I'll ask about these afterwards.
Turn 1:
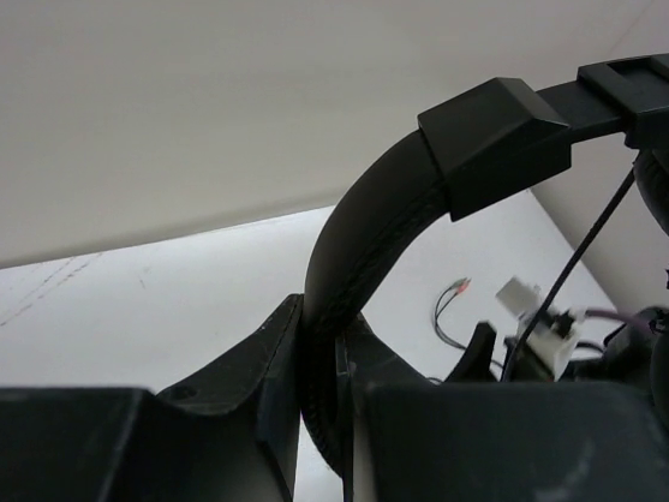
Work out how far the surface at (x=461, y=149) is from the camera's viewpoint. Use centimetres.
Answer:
Approximately 9.1cm
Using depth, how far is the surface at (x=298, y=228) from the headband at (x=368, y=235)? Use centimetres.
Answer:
Approximately 71.7cm
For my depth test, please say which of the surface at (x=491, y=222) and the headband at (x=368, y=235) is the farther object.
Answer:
The surface at (x=491, y=222)
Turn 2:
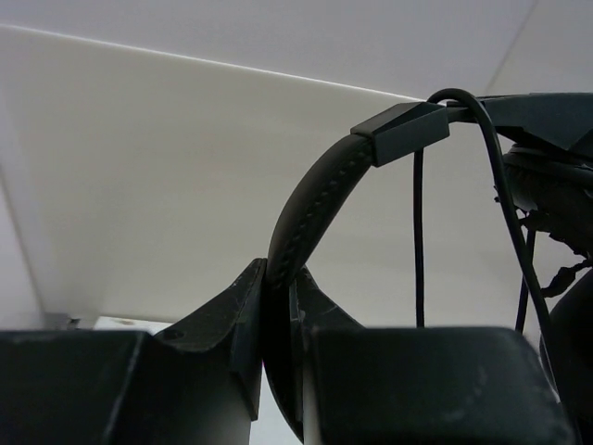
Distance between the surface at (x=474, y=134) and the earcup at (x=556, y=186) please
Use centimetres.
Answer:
Approximately 47.4cm
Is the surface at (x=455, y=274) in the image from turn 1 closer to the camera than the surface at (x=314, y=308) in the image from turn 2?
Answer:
No
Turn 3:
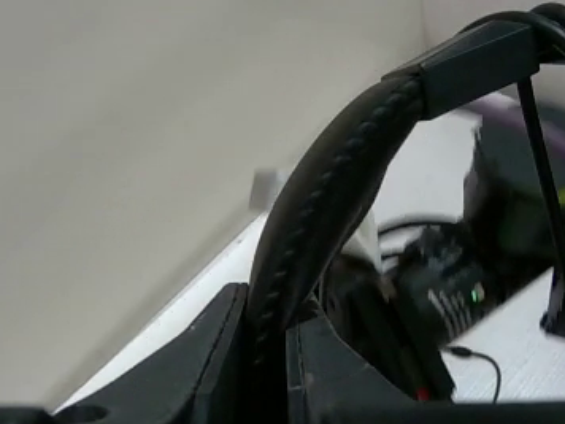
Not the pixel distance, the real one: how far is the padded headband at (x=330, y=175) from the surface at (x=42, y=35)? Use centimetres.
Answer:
Approximately 53.4cm
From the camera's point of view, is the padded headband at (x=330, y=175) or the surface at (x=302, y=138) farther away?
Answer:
The surface at (x=302, y=138)
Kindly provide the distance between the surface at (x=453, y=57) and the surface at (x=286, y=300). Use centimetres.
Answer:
Approximately 5.2cm
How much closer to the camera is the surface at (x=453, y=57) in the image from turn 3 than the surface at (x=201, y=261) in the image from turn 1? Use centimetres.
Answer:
62.4cm
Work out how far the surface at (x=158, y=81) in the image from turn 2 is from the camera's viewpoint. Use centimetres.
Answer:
Approximately 46.2cm
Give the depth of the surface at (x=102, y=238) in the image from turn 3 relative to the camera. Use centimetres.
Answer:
Approximately 72.2cm
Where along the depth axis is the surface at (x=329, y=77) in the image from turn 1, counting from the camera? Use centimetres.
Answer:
Approximately 61.4cm
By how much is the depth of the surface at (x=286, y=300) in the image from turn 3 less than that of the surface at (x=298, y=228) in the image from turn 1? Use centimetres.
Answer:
70.2cm
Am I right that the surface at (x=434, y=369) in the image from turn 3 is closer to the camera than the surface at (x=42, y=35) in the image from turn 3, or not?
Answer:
Yes
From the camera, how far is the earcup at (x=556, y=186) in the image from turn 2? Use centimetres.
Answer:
Approximately 12.2cm
